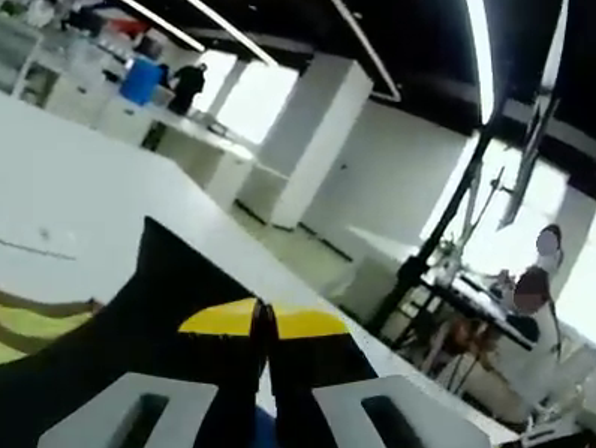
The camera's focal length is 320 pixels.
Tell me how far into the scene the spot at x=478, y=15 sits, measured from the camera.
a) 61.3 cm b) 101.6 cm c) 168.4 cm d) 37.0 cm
c
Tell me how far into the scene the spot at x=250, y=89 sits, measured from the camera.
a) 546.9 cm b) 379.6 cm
a
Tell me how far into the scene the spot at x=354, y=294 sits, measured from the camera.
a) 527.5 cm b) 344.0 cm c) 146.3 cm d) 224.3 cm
d
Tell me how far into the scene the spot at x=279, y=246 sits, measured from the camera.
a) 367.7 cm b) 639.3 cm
a
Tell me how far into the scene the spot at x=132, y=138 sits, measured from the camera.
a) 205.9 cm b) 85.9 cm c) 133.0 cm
a
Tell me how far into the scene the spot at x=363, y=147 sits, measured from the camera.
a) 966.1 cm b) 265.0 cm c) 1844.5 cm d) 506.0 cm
d
